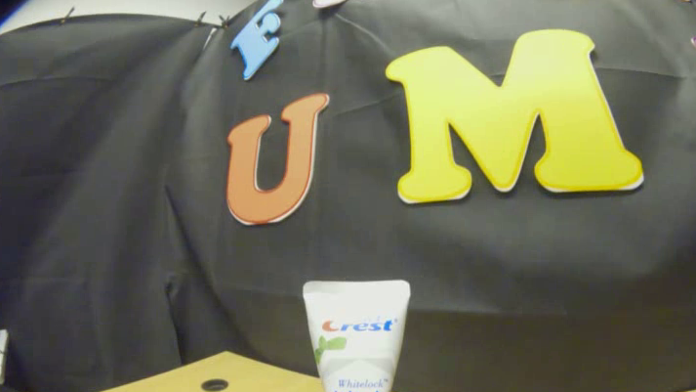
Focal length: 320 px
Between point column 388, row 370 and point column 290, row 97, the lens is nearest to point column 388, row 370.
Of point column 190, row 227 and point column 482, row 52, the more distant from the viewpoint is point column 190, row 227.
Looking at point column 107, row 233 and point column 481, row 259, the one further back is point column 107, row 233.
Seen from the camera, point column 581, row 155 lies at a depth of 37.1 centimetres.
